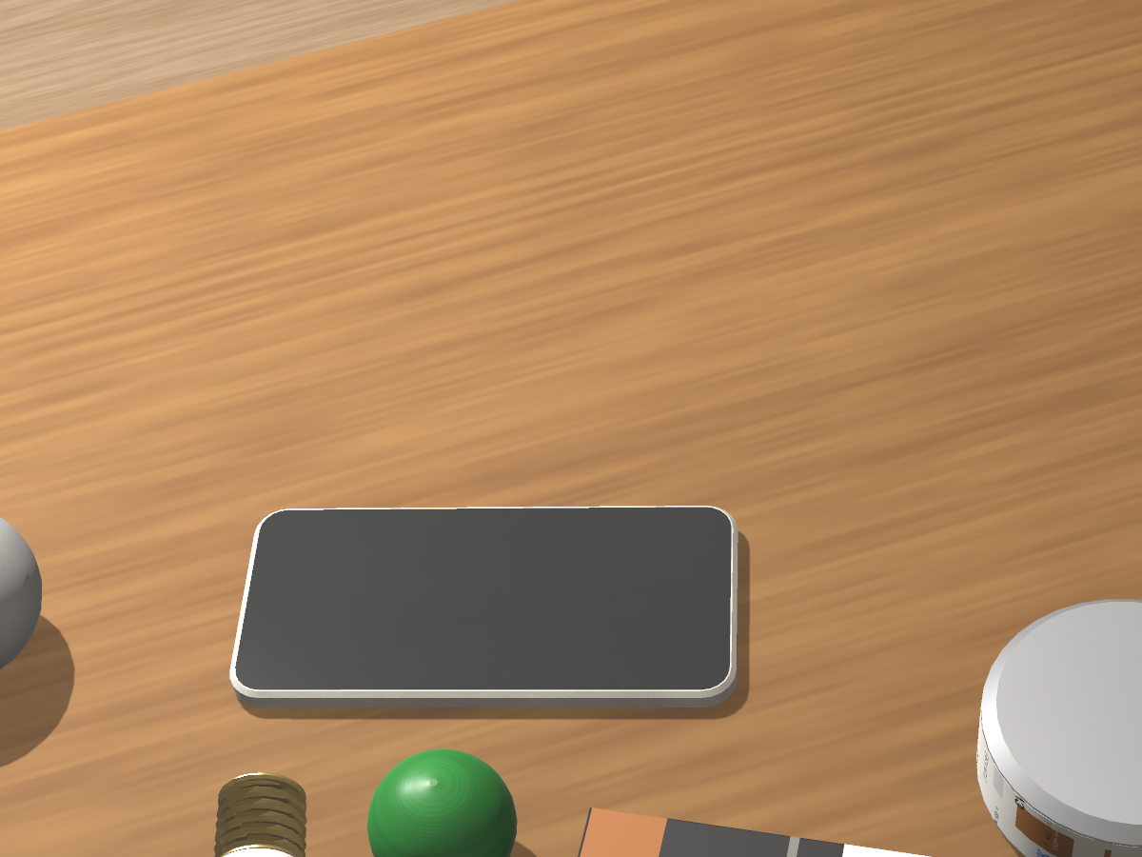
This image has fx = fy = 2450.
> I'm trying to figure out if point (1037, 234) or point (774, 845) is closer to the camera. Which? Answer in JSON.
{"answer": "point (774, 845)"}
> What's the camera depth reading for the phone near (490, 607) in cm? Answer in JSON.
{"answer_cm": 77.0}
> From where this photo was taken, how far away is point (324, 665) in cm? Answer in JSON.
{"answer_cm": 76.0}
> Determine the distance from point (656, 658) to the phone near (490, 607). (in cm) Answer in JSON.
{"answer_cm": 5.6}
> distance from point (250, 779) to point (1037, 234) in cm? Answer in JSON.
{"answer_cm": 35.6}
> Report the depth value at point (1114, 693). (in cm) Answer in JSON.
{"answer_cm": 69.9}
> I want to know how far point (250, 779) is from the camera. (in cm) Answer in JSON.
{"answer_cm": 69.5}
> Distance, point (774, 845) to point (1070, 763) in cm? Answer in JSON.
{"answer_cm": 8.7}
